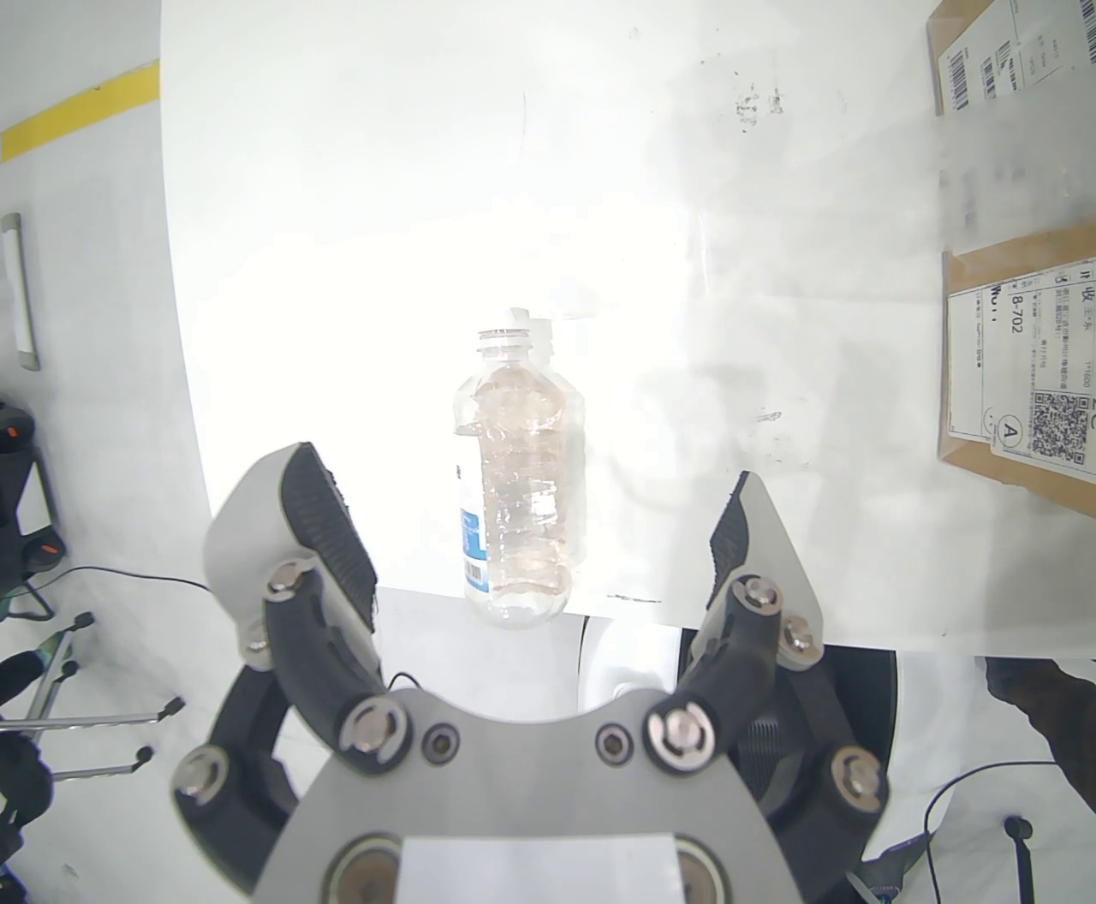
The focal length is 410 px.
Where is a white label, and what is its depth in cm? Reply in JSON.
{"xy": [469, 466], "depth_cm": 22.2}
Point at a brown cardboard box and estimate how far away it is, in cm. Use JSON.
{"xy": [964, 274], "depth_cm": 18.7}
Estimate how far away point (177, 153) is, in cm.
27.7
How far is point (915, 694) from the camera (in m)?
0.519
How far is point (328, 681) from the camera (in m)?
0.067
